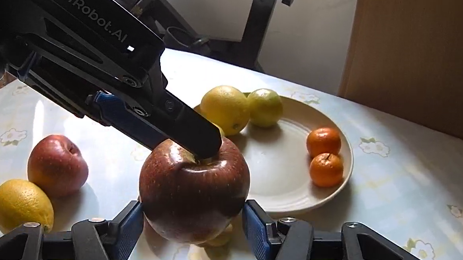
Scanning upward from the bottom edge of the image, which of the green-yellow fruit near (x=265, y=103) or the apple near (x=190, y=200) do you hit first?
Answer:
the apple
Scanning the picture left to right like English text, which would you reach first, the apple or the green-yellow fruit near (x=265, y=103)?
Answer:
the apple
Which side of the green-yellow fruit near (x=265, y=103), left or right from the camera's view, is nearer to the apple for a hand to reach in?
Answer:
left
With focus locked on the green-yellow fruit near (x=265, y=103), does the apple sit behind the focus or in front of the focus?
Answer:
in front of the focus
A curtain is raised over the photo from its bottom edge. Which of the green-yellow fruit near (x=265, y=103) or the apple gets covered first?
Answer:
the apple
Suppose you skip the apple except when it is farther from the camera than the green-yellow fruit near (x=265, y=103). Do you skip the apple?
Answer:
yes
